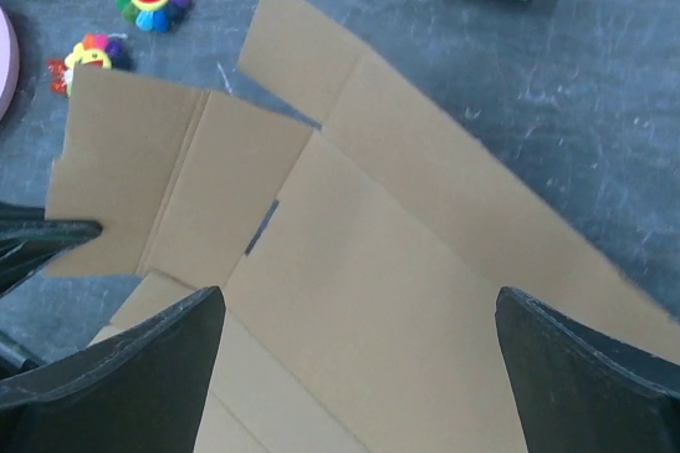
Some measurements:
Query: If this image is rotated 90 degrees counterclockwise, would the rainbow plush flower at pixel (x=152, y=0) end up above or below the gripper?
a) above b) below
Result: b
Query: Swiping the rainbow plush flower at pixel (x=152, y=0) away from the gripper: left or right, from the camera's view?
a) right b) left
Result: b
